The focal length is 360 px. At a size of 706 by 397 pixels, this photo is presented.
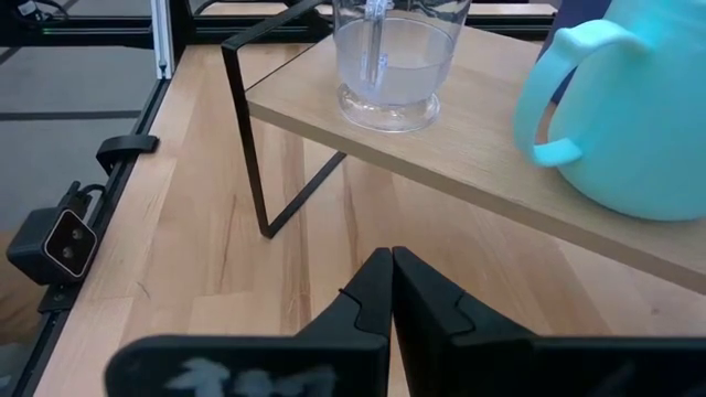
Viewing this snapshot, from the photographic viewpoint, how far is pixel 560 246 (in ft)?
1.11

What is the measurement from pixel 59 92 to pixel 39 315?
2287 millimetres

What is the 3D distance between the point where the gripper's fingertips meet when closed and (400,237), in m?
0.23

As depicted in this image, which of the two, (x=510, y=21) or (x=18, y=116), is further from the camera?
(x=18, y=116)

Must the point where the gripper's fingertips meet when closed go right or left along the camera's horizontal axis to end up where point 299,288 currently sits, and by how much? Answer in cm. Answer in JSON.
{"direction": "left", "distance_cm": 5.7}

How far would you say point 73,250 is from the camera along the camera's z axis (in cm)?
28.1

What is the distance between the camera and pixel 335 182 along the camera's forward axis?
1.262ft

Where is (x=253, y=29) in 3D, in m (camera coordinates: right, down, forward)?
(-0.061, -0.104, 0.214)

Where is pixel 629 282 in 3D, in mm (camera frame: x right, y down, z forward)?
(243, 72, 313)

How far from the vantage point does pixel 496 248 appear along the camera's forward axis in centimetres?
33.4

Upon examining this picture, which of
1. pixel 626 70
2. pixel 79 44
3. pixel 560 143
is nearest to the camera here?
pixel 626 70

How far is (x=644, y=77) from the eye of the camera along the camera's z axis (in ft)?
0.42

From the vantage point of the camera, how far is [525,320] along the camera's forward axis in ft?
0.94

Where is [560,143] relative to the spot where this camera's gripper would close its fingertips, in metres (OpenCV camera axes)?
(0.083, -0.045, 0.052)

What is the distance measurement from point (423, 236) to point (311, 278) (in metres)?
0.11

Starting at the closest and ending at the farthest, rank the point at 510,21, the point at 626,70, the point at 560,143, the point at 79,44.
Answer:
the point at 626,70 → the point at 560,143 → the point at 79,44 → the point at 510,21

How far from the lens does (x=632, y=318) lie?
0.953ft

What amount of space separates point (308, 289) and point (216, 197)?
0.470ft

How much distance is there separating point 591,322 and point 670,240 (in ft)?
0.52

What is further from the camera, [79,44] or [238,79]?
[79,44]

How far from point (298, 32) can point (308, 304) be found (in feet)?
1.60

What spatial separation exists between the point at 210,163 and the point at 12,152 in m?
1.88

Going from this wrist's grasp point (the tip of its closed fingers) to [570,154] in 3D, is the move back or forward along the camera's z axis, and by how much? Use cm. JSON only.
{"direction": "forward", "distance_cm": 4.9}

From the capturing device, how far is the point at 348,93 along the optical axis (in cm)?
21.9

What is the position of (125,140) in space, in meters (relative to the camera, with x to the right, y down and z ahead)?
(-0.261, -0.070, 0.402)

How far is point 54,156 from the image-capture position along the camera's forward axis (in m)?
1.61
